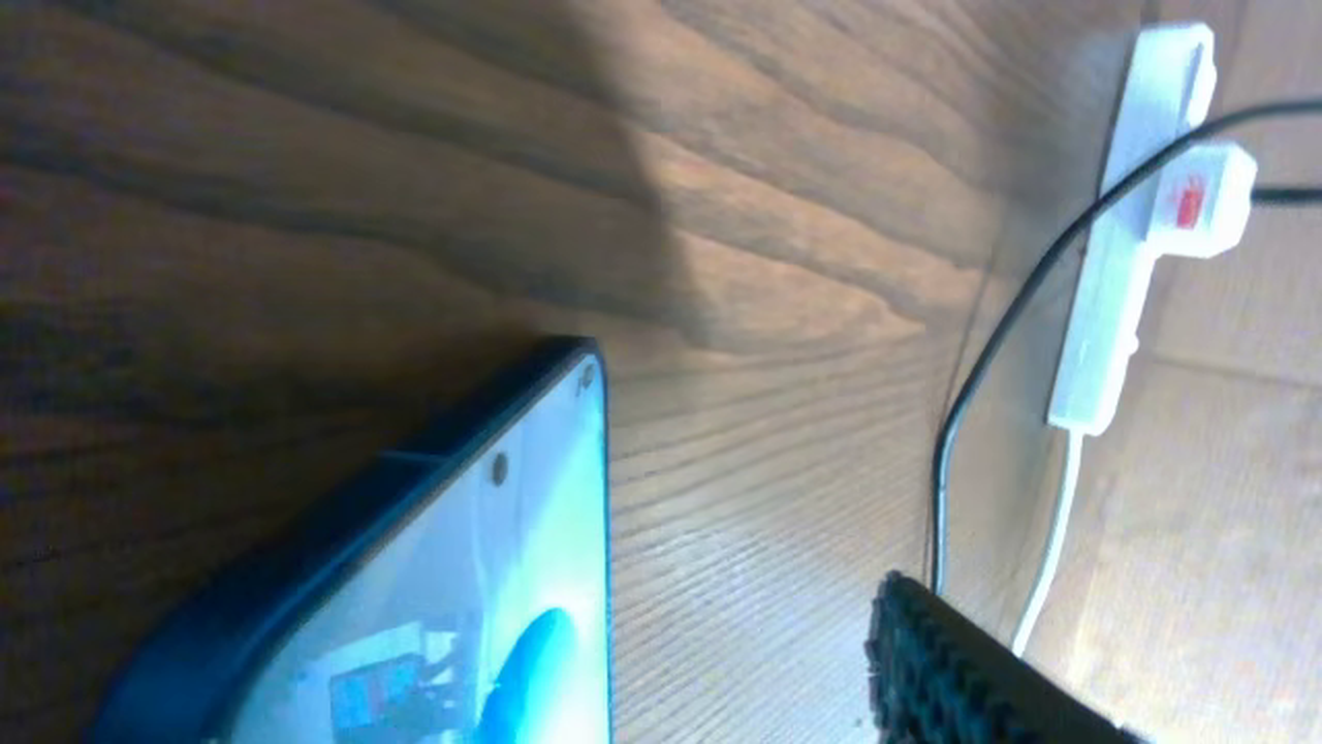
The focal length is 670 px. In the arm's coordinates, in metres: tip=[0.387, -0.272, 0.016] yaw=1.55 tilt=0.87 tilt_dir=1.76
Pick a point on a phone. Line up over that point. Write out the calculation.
Phone: pixel (405, 629)
Going straight down, the gripper lands at: (611, 583)
Offset right in the picture ≈ -0.037 m
Offset up in the picture ≈ 0.017 m (measured in the arm's xy plane; from this camera angle, the point appears below the landing spot)
Picture right, in the arm's axes = (cos(yaw), sin(yaw)) = (cos(1.55), sin(1.55)) = (0.021, 1.000)
Picture up, in the arm's axes = (-sin(yaw), cos(yaw)) = (-1.000, 0.021)
Move = offset right × picture right + offset up × picture up = -0.037 × (0.021, 1.000) + 0.017 × (-1.000, 0.021) = (-0.018, -0.037) m
Goal = tip + move = (0.387, -0.272) + (-0.018, -0.037) = (0.369, -0.309) m
Distance to move = √((-0.018)² + (-0.037)²) = 0.041 m
Lined up to begin with (within 0.02 m)? 0.041 ≥ 0.02, so no
